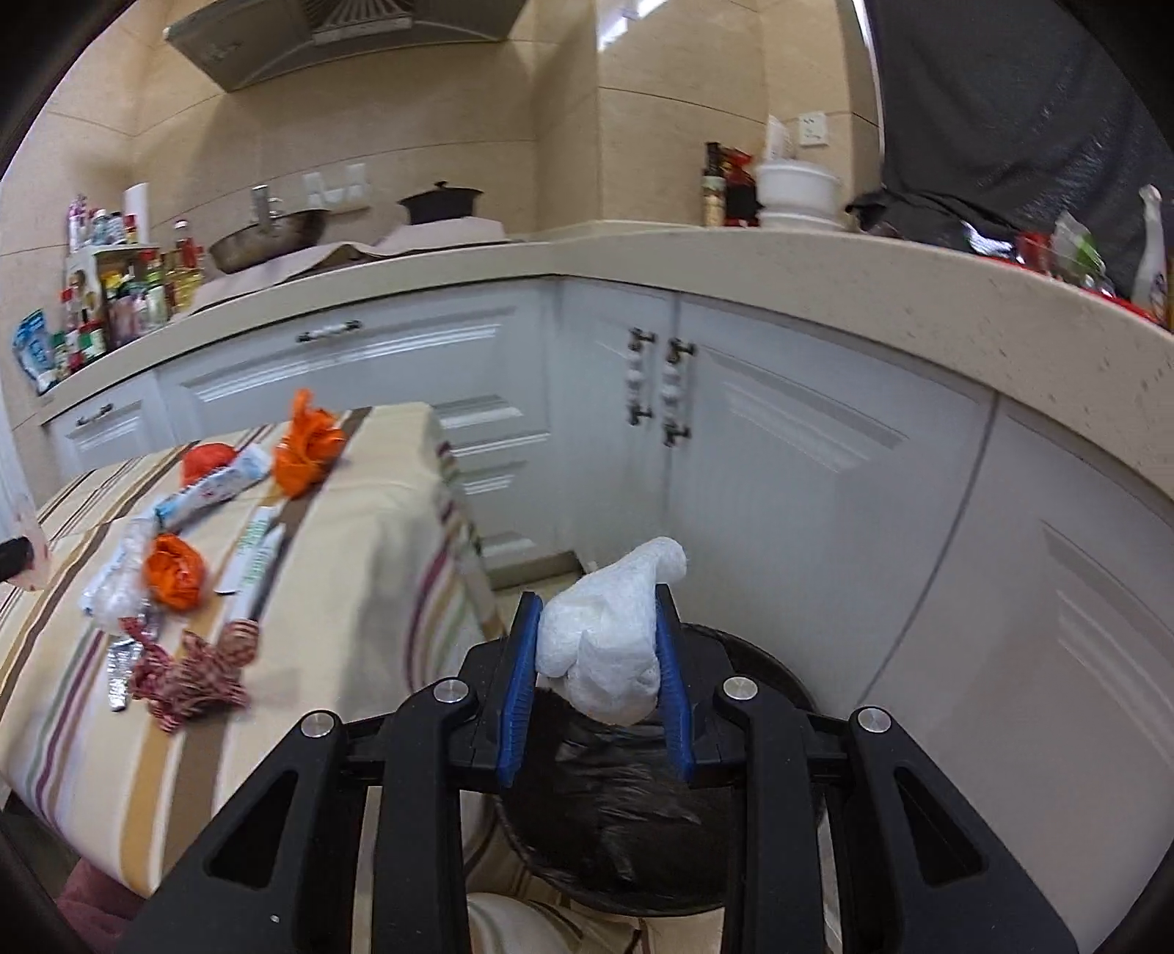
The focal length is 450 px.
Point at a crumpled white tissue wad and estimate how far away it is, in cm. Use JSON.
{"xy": [608, 638], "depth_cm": 10.1}
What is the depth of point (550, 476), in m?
0.958
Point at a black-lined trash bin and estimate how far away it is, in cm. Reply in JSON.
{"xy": [630, 821], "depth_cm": 33.9}
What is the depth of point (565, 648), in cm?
10.3
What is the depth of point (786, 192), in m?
0.636
